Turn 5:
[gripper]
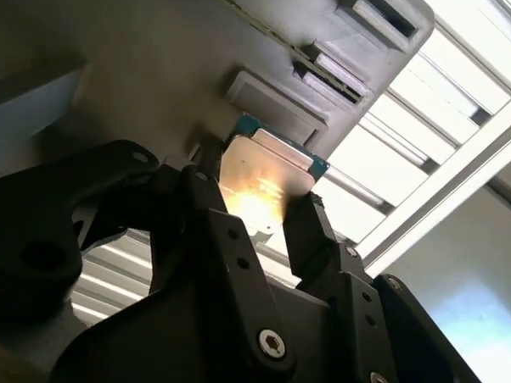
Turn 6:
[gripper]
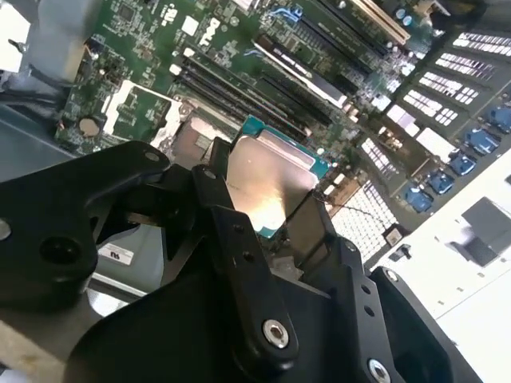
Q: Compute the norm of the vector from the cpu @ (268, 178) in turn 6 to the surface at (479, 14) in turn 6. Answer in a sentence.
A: Measured point to point, the cpu @ (268, 178) in turn 6 and the surface at (479, 14) in turn 6 are 23.6 centimetres apart.
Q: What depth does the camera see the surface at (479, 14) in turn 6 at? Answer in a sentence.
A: The surface at (479, 14) in turn 6 appears at a camera distance of 24.2 centimetres.
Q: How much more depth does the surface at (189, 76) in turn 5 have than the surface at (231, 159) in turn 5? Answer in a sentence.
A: With the surface at (231, 159) in turn 5 set to zero depth, the surface at (189, 76) in turn 5 sits at 4.2 centimetres.
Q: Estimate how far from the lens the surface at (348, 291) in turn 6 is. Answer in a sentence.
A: From where the picture was taken, the surface at (348, 291) in turn 6 is about 8.7 centimetres away.
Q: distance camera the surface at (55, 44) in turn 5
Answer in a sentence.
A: The camera's distance to the surface at (55, 44) in turn 5 comes out to 17.1 centimetres.
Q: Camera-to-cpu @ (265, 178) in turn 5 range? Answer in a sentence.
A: Seen from the camera, the cpu @ (265, 178) in turn 5 lies at a depth of 14.5 centimetres.
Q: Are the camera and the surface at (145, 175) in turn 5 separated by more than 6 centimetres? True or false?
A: true
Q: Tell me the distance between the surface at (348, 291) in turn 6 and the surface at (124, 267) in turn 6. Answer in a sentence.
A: The distance from the surface at (348, 291) in turn 6 to the surface at (124, 267) in turn 6 is 24.8 centimetres.
